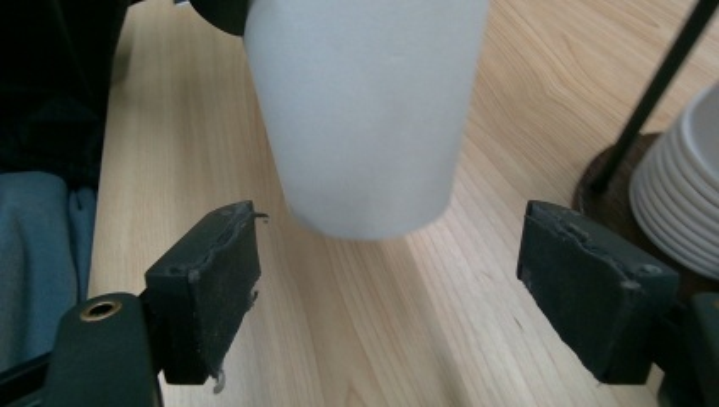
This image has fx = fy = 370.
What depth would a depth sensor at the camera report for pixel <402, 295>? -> Pixel <402, 295> lies at roughly 18.0 cm from the camera.
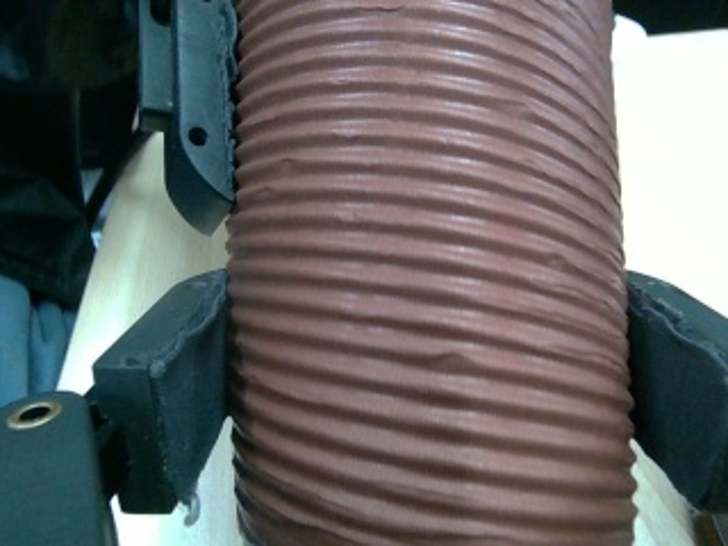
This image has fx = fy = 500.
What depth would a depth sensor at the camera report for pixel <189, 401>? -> Pixel <189, 401> lies at roughly 7.2 cm from the camera.
